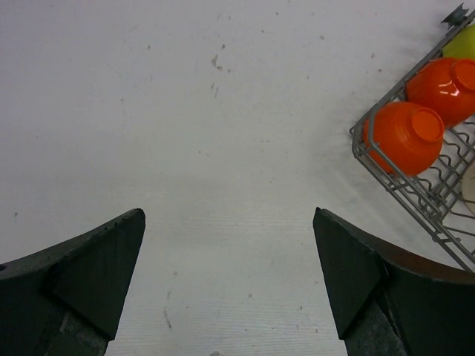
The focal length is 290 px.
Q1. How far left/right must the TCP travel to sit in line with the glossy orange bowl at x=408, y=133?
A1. 22.6 centimetres to the right or so.

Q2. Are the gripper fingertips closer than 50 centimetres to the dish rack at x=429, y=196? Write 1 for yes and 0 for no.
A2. 1

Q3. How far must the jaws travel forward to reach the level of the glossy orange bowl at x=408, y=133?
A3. Looks like 21.2 centimetres.

